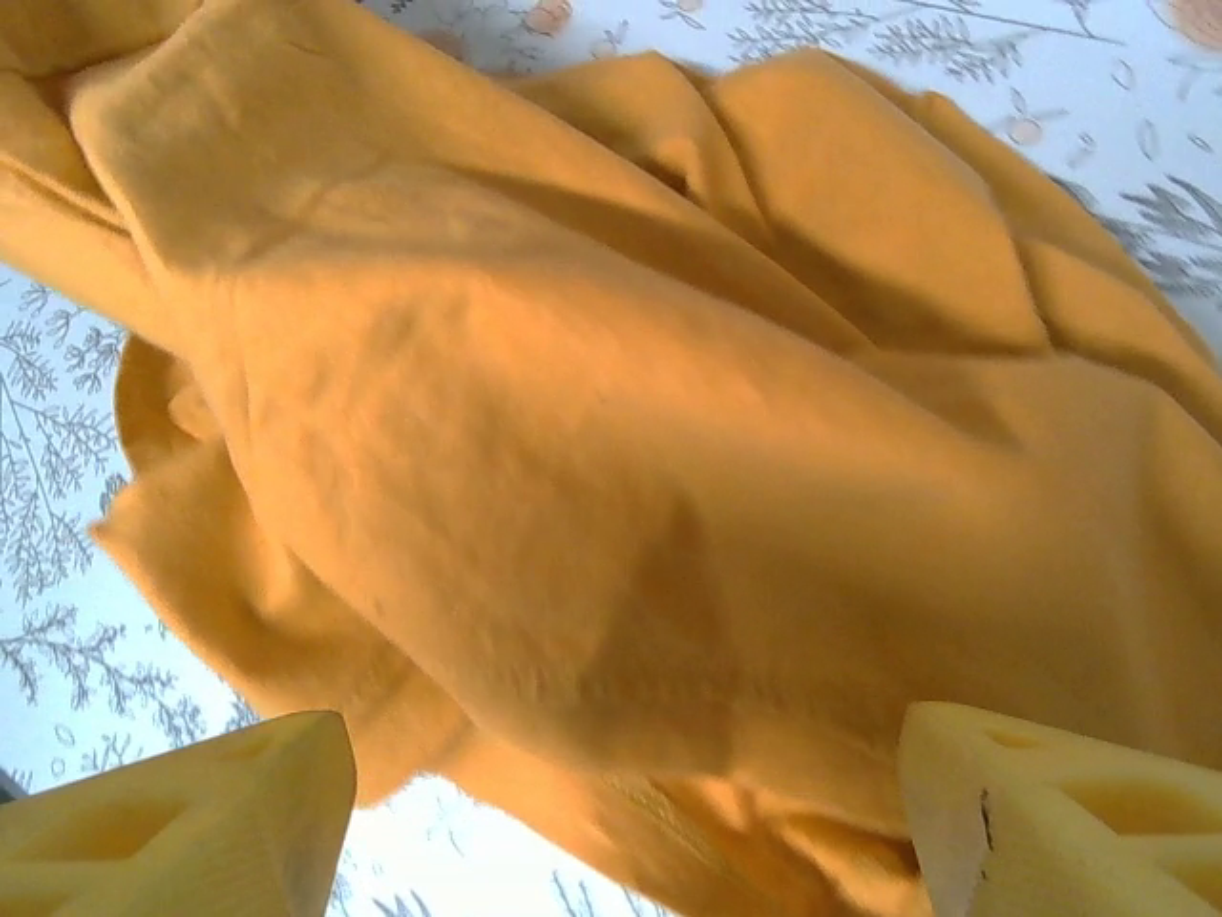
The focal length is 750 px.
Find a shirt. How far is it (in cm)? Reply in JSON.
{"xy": [631, 478], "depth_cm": 12.5}
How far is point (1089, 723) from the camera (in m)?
0.13
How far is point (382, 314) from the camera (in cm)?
12.1
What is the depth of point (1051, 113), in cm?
23.7
